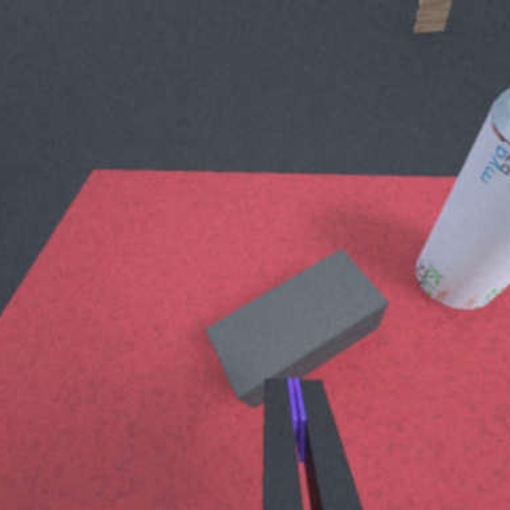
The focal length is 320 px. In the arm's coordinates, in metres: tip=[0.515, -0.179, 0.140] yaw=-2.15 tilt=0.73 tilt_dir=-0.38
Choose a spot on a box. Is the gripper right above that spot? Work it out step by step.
Box: pixel (296, 326)
Where the gripper would land if it went straight down: (308, 421)
Gap right in the image ≈ -0.002 m
Gap up in the image ≈ 0.044 m
Image right, in the arm's axes = (cos(yaw), sin(yaw)) = (cos(-2.15), sin(-2.15)) = (-0.547, -0.837)
Image up, in the arm's axes = (-sin(yaw), cos(yaw)) = (0.837, -0.547)
Move = gap right × image right + gap up × image up = -0.002 × (-0.547, -0.837) + 0.044 × (0.837, -0.547) = (0.038, -0.022) m
New position = tip + move = (0.515, -0.179) + (0.038, -0.022) = (0.553, -0.201) m
Distance to move = √(0.038² + (-0.022)²) = 0.044 m
Lined up (within 0.02 m)? 0.044 ≥ 0.02, so no
